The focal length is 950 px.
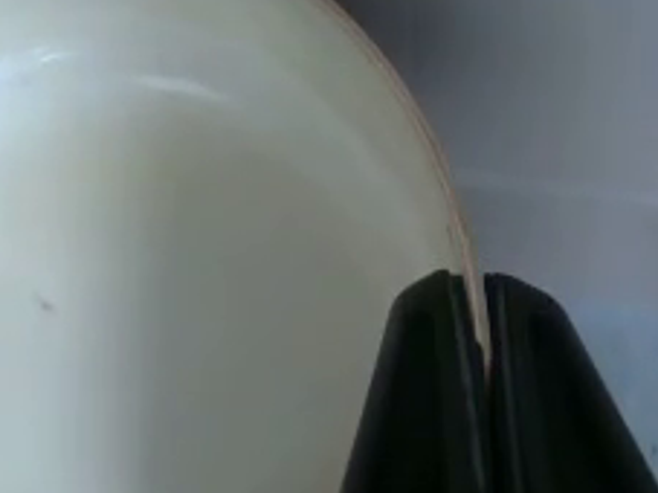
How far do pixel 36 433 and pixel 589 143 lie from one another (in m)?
0.400

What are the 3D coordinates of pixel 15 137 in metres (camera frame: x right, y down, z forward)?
(-0.057, -0.019, 0.181)

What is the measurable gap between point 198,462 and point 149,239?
0.041 metres

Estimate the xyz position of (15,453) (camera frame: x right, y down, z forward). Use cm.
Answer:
(-5.7, 3.8, 17.5)

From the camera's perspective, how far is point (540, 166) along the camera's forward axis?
520 millimetres

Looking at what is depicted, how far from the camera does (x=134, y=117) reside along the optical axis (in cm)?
17.5

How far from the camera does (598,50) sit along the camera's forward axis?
52.3 cm

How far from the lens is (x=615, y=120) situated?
0.511 meters

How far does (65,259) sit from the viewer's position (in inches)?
7.00

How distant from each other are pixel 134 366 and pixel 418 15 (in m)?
0.431

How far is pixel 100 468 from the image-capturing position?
17.2cm

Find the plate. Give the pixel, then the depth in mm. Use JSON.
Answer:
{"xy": [33, 363], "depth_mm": 177}

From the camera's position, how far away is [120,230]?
0.575 feet

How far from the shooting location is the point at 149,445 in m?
0.170
